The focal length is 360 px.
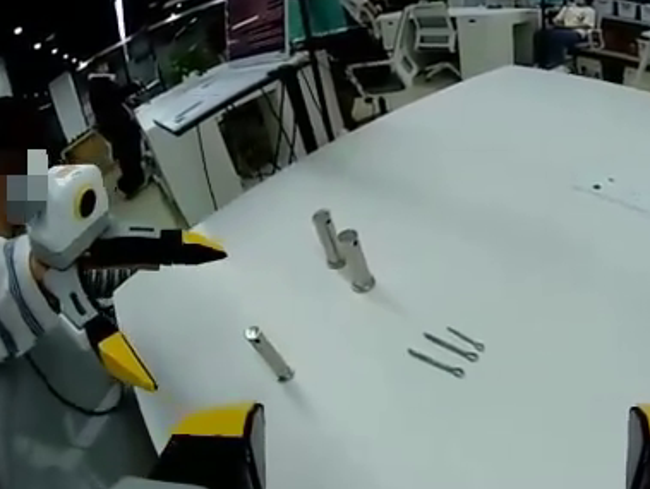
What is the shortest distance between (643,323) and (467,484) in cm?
20.9

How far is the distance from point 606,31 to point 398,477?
5406 mm

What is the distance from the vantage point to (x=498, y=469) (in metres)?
0.191

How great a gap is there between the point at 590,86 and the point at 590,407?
85.6 cm

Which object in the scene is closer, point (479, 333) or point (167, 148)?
point (479, 333)

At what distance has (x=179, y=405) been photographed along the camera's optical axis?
12.72 inches

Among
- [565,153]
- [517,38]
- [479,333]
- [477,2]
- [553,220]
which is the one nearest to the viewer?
[479,333]

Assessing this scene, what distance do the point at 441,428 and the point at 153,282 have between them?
453mm

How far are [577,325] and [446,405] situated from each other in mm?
135

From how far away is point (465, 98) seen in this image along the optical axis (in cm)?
73.7

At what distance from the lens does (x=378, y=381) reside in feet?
0.919

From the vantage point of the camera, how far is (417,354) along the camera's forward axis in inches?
11.32

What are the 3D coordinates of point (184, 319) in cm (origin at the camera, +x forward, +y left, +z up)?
(42.1, 17.8, -8.9)

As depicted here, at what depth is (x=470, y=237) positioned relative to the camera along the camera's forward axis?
0.378 m

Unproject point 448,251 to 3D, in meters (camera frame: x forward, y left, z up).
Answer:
(0.372, -0.131, -0.007)

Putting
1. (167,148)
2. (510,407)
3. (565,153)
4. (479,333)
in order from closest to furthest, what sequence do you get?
(510,407)
(479,333)
(565,153)
(167,148)

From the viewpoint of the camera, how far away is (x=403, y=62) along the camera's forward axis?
2.107 meters

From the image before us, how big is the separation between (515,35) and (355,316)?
12.250 feet

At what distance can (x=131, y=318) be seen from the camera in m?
0.461

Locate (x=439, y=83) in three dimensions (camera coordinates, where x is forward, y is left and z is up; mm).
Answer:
(3455, -1132, 1729)

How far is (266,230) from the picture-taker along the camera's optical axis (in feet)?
1.688

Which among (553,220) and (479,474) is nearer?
(479,474)

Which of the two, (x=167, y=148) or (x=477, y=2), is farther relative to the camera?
(x=477, y=2)
